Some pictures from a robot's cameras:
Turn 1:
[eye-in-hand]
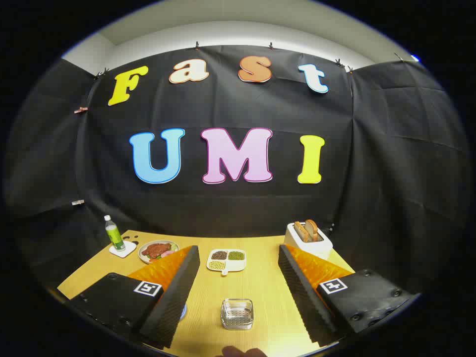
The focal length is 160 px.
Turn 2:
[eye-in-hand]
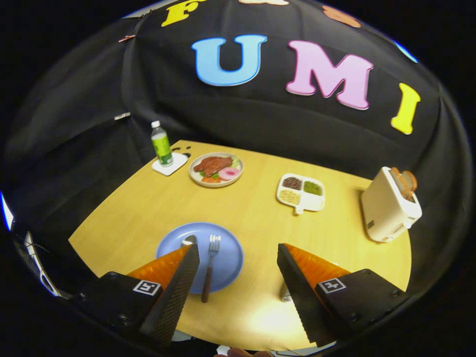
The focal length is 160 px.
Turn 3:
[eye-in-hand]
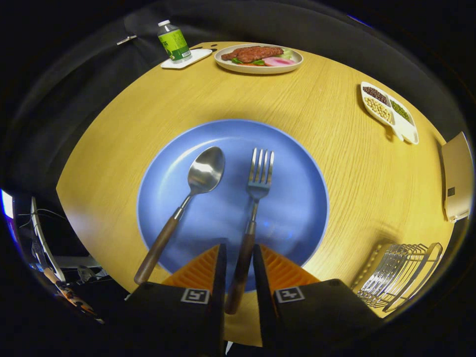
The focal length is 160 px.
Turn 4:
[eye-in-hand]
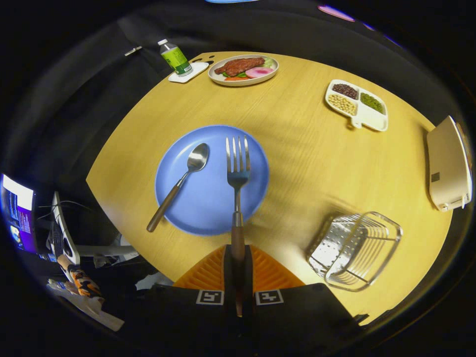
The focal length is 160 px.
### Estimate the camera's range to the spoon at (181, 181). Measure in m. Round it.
about 0.26m

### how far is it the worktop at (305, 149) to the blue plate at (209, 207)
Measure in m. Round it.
about 0.19m

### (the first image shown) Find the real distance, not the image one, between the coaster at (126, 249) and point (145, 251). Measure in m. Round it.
about 0.12m

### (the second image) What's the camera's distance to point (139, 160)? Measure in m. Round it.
about 0.95m

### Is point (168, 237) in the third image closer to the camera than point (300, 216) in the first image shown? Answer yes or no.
yes

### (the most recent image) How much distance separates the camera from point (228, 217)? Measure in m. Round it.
about 0.23m

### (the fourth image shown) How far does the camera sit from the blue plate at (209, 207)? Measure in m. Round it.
about 0.25m

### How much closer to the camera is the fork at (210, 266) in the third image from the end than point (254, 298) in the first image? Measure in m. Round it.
0.06m

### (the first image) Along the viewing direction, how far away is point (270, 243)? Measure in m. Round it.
about 0.72m

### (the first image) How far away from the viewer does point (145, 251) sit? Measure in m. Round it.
about 0.58m

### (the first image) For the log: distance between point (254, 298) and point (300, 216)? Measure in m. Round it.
about 0.57m

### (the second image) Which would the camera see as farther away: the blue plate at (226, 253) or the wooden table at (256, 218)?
the wooden table

